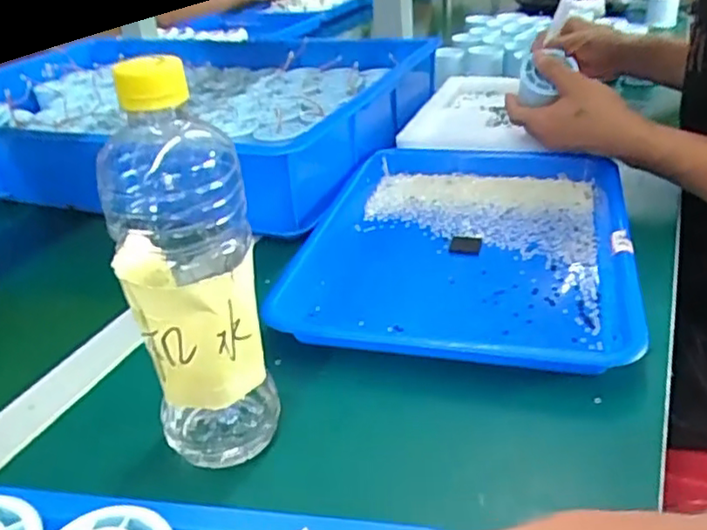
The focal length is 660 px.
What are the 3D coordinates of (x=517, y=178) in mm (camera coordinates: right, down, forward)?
(167, -88, 674)

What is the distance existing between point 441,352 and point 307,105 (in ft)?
1.319

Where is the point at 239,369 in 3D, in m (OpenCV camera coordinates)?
(-0.061, 0.055, 0.351)

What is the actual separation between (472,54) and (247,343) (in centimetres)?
77.2

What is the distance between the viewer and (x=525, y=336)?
1.490 feet

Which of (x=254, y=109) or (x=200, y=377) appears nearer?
(x=200, y=377)

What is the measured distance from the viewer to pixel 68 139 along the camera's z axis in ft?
2.034

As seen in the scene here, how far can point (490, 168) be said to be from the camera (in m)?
0.682

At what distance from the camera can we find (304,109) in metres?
0.721

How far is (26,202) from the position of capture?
716 mm

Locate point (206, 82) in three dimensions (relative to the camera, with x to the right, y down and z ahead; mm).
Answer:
(-190, -235, 851)

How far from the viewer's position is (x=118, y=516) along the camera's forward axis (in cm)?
27.9

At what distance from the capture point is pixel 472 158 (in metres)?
0.687

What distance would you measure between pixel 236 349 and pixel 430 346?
136 mm

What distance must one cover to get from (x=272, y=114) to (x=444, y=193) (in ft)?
0.716

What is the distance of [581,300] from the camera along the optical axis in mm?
488

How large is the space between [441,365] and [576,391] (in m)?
0.087

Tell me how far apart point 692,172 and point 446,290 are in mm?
232

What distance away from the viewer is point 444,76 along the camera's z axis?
94.1cm

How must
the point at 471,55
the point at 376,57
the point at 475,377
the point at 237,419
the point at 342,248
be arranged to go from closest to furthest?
1. the point at 237,419
2. the point at 475,377
3. the point at 342,248
4. the point at 376,57
5. the point at 471,55

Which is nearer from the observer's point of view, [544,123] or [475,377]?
[475,377]

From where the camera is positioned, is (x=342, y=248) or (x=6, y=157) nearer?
(x=342, y=248)

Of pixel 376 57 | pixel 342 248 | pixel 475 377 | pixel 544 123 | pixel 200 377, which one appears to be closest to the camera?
pixel 200 377
